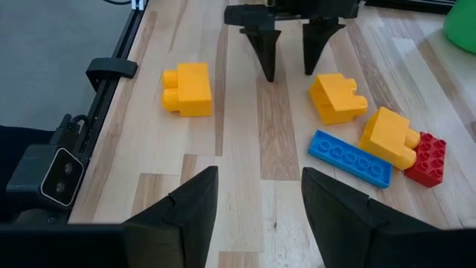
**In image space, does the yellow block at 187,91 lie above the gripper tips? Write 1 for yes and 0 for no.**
1.

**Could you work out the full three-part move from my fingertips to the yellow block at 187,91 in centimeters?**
7.0cm to the left, 0.3cm up and 18.7cm forward.

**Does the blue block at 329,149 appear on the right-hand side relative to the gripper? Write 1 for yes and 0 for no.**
1

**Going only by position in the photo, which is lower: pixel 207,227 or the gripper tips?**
In the photo, pixel 207,227 appears lower than the gripper tips.

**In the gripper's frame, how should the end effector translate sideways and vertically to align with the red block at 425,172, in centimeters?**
In the gripper's own frame, pointing the fingers straight at the red block at 425,172 calls for a shift of 20.8cm to the right and 8.3cm down.

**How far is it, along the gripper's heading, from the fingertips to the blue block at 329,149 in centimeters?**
Roughly 16.6cm.

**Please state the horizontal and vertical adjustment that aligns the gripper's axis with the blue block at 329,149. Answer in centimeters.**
Move the gripper 9.8cm to the right and 6.1cm down.

